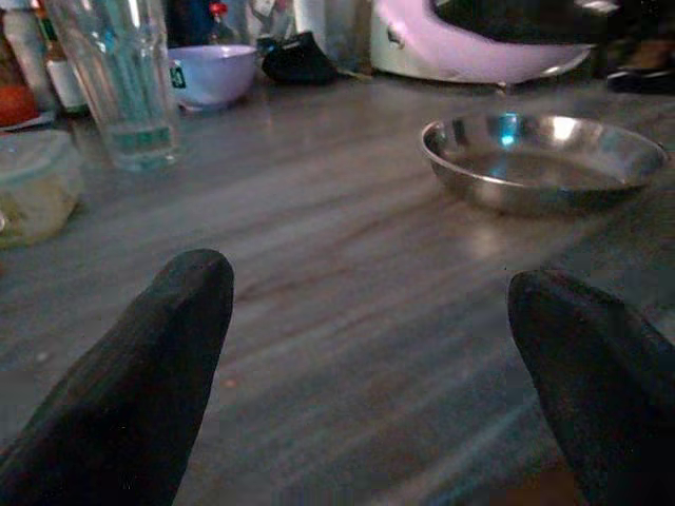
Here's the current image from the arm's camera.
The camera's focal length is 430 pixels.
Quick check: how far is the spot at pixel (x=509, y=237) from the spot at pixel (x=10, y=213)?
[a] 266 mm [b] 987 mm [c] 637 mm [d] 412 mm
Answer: [a]
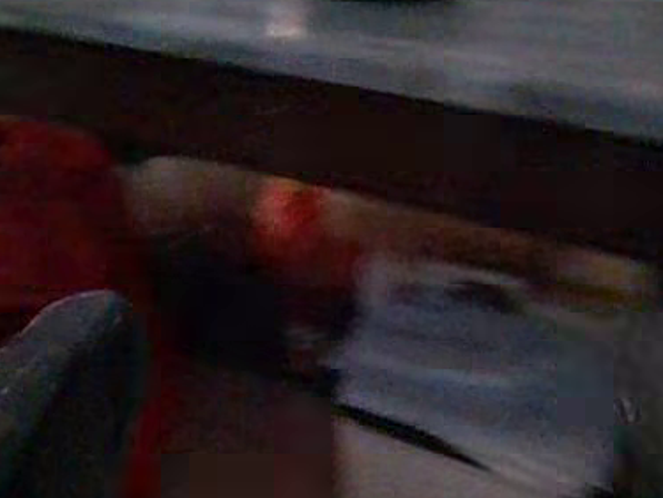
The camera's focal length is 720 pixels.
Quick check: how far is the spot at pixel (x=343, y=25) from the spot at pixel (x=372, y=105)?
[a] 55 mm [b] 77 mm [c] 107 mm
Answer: [a]
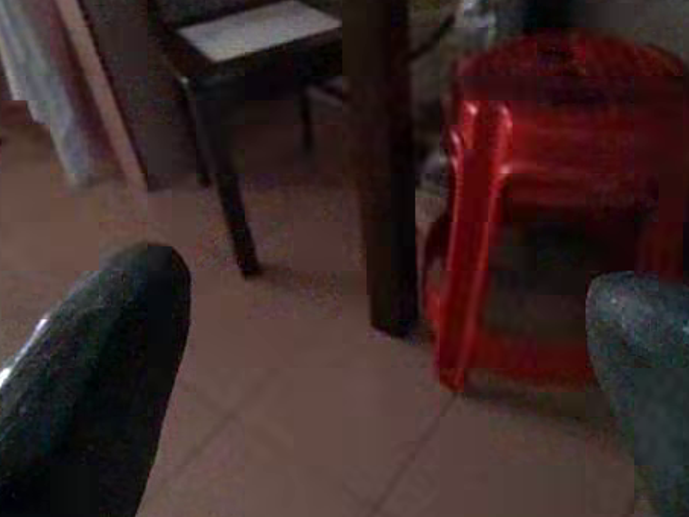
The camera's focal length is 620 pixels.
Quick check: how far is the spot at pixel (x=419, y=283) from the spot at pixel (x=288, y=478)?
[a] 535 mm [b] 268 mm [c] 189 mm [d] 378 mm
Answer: [d]
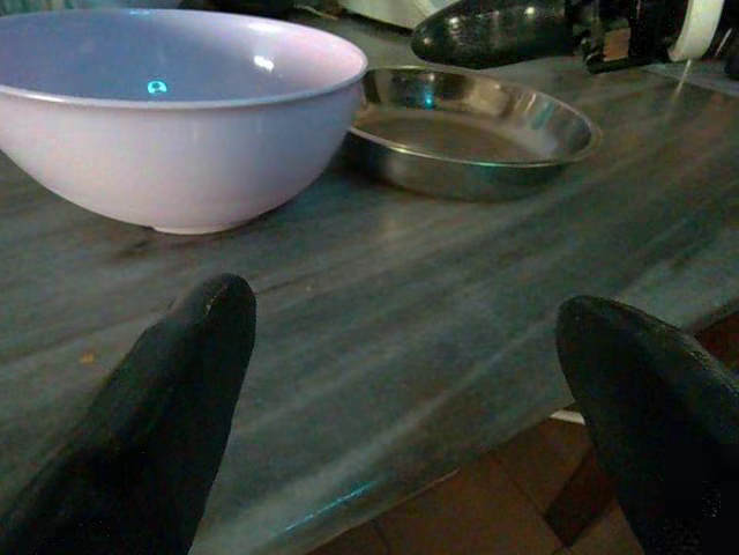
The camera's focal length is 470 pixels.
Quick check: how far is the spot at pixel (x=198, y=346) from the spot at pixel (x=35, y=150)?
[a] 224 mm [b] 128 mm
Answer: [b]
